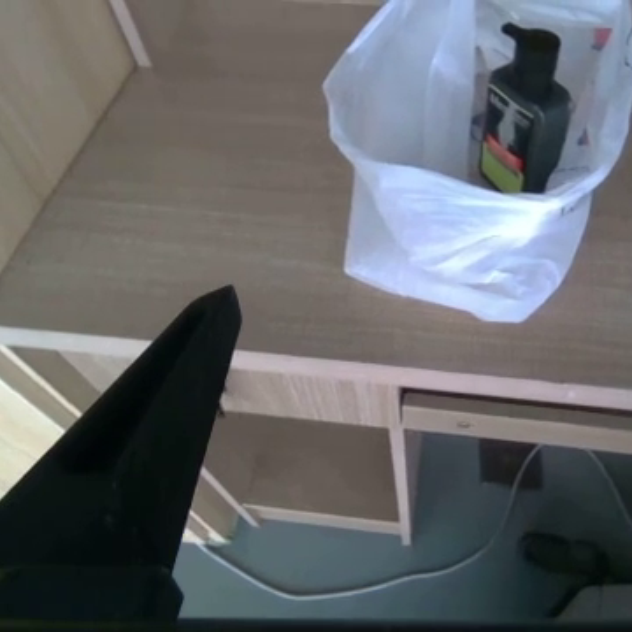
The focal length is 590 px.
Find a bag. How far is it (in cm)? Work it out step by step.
Location: (464, 246)
Opposite edges: (351, 161), (613, 161)
Size in pixels = 613 - 351 = 262 px
True size ~ 17.0 cm
Depth = focal length * true size / size in pixels = 590 * 17.0 / 262 = 38.3 cm
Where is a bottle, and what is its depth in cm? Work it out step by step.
Location: (525, 99)
Opposite edges: (486, 105), (570, 114)
Size in pixels = sqrt((570 - 486)**2 + (114 - 105)**2) = 84 px
True size ~ 6.2 cm
Depth = focal length * true size / size in pixels = 590 * 6.2 / 84 = 43.5 cm
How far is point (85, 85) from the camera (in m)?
0.516
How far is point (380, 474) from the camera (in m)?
0.930
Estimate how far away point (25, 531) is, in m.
0.073
